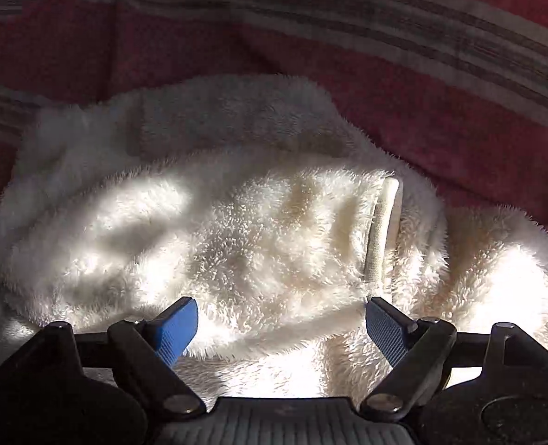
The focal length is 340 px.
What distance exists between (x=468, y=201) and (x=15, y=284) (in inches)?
13.73

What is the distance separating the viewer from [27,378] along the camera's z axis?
0.054 metres

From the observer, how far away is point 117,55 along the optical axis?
1.200 feet

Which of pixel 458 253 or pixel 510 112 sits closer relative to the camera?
pixel 458 253

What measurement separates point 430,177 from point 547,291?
5.25 inches

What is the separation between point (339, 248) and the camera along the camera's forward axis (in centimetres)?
17.2

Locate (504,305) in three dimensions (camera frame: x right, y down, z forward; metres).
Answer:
(0.123, 0.044, 0.151)

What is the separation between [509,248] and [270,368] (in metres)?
0.150

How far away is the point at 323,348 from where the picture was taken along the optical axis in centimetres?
17.3

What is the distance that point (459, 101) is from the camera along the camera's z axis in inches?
9.82

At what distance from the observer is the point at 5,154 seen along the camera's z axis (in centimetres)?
36.0

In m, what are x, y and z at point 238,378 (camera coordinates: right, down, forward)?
(-0.020, 0.084, 0.172)

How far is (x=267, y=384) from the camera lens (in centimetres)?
16.9

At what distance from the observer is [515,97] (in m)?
0.219

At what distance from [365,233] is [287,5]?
0.266 m

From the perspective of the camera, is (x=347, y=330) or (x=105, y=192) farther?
(x=105, y=192)

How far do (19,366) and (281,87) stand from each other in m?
0.246

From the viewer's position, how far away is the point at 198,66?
353 mm

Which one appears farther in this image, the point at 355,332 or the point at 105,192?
the point at 105,192

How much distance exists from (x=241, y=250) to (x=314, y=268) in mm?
41

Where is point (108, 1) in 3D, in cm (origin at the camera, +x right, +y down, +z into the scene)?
(-25.8, -34.0, 40.7)
